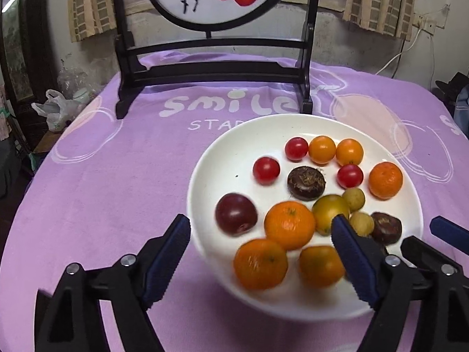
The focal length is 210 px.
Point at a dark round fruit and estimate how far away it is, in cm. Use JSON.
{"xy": [305, 178], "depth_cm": 21.9}
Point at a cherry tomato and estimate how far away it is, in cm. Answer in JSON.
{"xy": [297, 149], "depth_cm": 25.3}
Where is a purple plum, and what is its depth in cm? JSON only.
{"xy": [236, 213], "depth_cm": 17.6}
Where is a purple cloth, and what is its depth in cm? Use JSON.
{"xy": [107, 184], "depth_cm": 22.6}
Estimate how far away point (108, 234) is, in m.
0.18
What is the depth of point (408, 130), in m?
0.33
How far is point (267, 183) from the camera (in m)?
0.24
